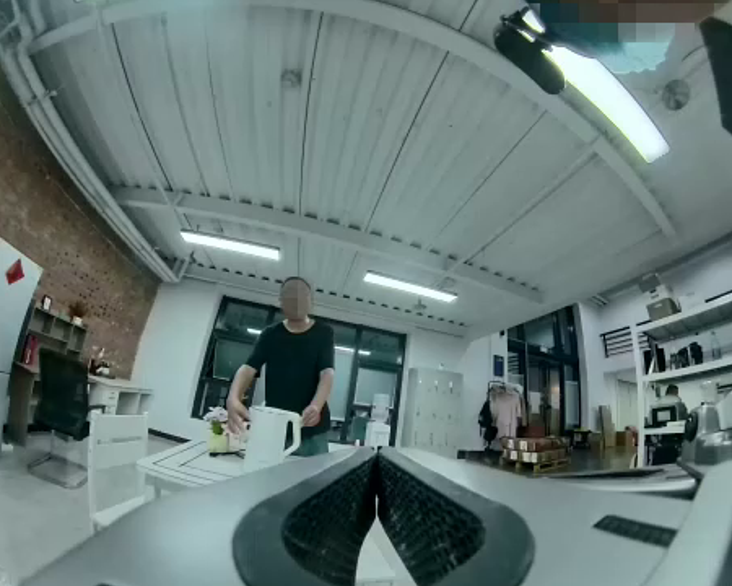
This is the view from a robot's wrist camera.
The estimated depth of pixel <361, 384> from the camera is 4.17 m.
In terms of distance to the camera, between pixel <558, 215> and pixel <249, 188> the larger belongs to pixel <249, 188>.
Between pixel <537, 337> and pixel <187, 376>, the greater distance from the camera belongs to pixel <537, 337>.
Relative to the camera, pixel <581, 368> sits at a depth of 5.63 m.
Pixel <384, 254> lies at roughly 2.62 m from the camera.
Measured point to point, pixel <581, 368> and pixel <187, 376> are 9.64 m apart.
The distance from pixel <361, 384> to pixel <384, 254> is 2.59 m.
